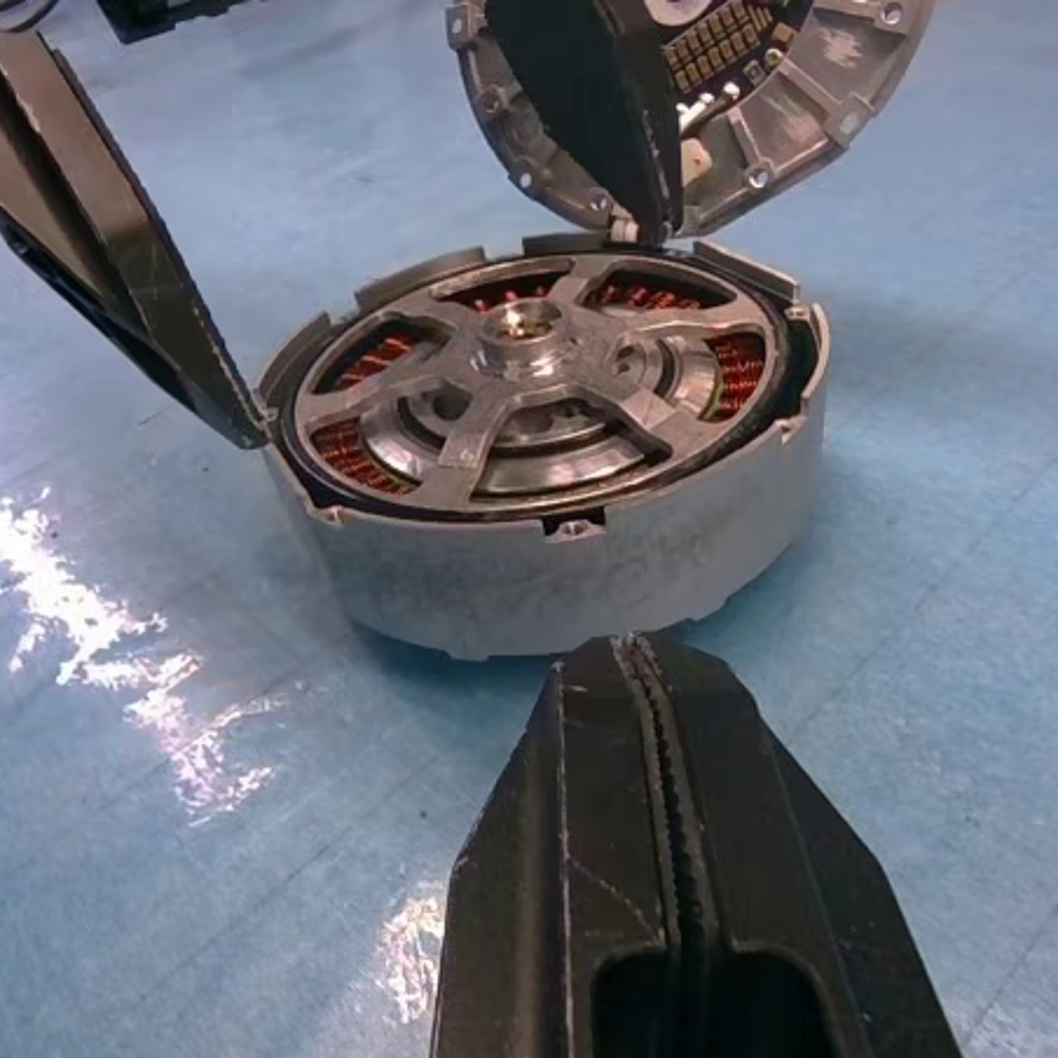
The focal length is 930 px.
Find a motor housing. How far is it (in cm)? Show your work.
Location: (555, 576)
Edge pixels: (288, 488), (826, 399)
Size in pixels = sqrt((826 - 288)**2 + (488 - 399)**2) = 545 px
Physical size ~ 8.4 cm
Depth = focal length * physical size / size in pixels = 930 * 8.4 / 545 = 14.3 cm
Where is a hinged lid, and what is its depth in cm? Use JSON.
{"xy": [811, 94], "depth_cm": 16.8}
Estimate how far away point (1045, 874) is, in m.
0.116
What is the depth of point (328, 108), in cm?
41.9
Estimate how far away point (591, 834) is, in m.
0.066
